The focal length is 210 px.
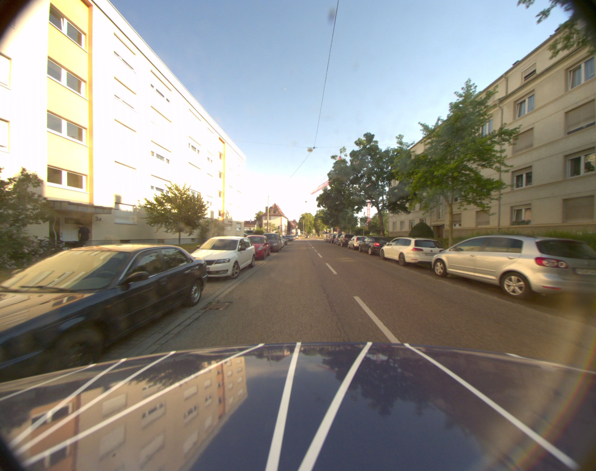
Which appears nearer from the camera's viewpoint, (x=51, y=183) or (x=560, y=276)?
(x=560, y=276)

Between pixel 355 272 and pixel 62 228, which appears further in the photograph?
pixel 62 228

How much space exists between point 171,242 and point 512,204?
100 ft

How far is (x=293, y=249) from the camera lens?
2346 centimetres

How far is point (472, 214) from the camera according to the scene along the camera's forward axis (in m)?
22.4

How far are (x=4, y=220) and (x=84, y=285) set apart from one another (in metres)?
8.17

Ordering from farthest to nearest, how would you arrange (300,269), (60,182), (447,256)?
(60,182)
(300,269)
(447,256)

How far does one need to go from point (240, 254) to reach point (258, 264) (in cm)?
406

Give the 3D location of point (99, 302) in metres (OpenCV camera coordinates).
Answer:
(-2.37, 0.77, 2.49)

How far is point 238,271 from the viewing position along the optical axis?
24.9 feet

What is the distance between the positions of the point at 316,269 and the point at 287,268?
1729 millimetres

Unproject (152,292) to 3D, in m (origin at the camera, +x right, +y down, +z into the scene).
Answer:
(-2.28, 0.85, 3.25)

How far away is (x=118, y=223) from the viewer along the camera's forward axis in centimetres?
1424

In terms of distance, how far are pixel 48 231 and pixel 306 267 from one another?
12951 millimetres

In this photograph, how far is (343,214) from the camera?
173 feet

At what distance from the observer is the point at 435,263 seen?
26.1ft

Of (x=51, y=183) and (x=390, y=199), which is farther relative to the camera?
(x=390, y=199)

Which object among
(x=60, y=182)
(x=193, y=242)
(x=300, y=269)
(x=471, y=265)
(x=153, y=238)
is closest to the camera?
(x=471, y=265)

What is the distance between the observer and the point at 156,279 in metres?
3.51

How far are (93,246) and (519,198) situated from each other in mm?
31480

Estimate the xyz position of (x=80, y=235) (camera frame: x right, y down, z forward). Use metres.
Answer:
(-11.66, -0.13, 11.18)

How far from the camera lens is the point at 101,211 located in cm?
1198

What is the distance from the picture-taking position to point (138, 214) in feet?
51.4
